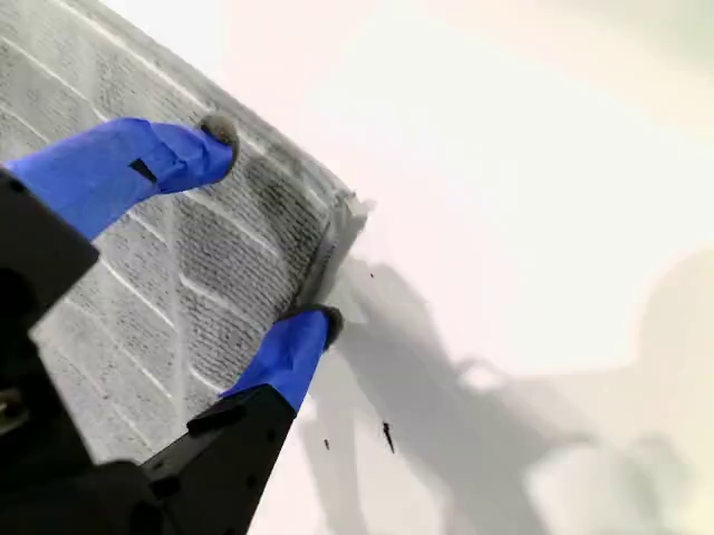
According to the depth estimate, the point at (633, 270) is 10 cm from the camera.
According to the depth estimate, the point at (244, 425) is 10 cm from the camera.
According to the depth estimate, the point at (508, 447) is 13 cm from the camera.
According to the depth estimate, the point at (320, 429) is 16 cm from the camera.
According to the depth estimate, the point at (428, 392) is 13 cm from the camera.
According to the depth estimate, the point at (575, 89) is 10 cm from the camera.
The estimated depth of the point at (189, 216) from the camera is 16 cm.
